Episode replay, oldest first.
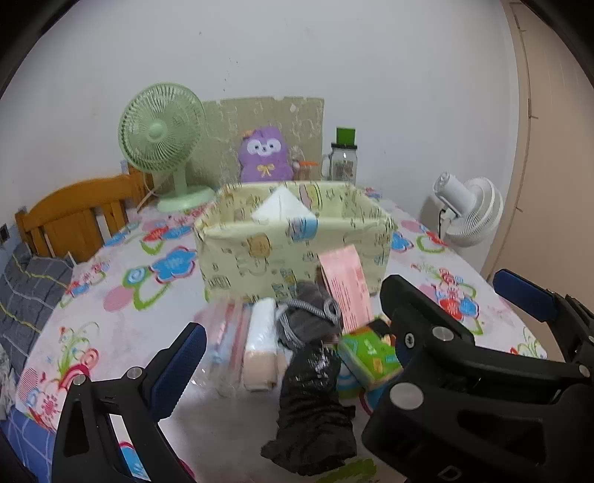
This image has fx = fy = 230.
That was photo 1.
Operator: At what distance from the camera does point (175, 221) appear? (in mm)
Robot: 449 mm.
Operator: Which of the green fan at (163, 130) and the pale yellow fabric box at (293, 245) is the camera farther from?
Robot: The green fan.
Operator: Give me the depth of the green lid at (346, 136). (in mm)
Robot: 527 mm.
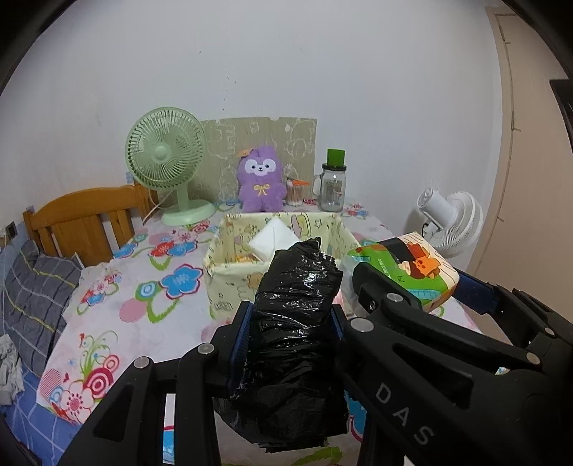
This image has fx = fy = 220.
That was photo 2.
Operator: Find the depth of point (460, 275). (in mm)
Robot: 115 mm.
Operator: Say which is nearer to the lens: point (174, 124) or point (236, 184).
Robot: Point (174, 124).
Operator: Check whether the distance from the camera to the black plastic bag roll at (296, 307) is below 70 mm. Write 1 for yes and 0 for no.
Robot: 0
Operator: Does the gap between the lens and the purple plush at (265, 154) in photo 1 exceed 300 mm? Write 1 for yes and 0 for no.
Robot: 1
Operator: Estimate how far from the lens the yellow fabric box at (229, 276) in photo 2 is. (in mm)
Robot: 234 mm.
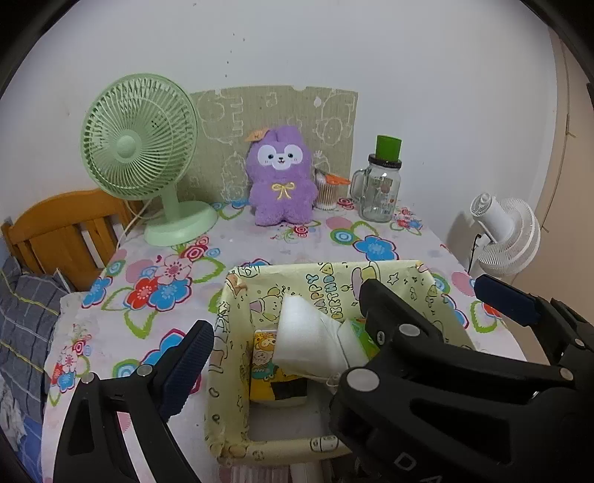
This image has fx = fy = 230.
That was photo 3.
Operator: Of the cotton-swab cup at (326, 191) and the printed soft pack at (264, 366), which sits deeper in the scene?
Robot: The cotton-swab cup.
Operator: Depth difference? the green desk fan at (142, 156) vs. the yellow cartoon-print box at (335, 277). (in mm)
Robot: 37 mm.
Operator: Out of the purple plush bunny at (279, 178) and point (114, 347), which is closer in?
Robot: Point (114, 347).
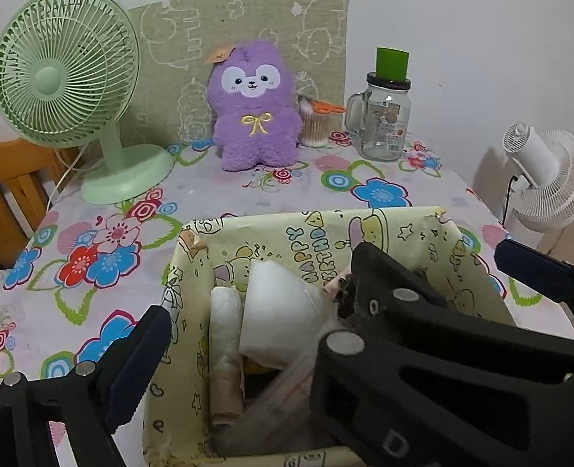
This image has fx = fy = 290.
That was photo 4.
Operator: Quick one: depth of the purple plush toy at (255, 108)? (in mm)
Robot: 390 mm.
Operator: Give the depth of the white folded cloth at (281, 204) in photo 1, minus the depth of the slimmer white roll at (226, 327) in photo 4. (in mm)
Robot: 128 mm.
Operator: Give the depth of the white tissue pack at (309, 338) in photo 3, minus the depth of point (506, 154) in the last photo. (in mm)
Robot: -340 mm.
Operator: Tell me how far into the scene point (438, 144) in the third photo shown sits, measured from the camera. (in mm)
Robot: 510 mm.
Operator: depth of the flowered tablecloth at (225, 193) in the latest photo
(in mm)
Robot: 384 mm.
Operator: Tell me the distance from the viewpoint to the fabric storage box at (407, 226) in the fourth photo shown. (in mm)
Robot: 202 mm.
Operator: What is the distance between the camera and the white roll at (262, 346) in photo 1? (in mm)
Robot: 186 mm.
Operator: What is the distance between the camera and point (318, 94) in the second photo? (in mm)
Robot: 582 mm.
